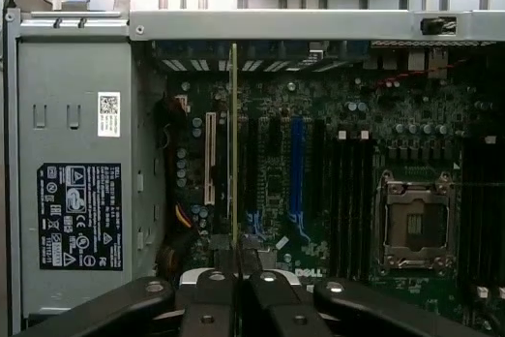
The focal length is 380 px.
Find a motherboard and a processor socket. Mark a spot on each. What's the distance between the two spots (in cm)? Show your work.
Motherboard: pixel (373, 171), depth ≈ 36.3 cm
Processor socket: pixel (414, 219), depth ≈ 36.1 cm
Difference in the image plane ≈ 6.0 cm
Depth difference = 36.3 − 36.1 = 0.2 cm
Distance = √(difference in the image plane² + depth difference²) = √(6.0² + 0.2²) = 6.0 cm
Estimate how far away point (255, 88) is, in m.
0.363
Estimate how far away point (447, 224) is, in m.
0.358
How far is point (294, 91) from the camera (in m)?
0.362
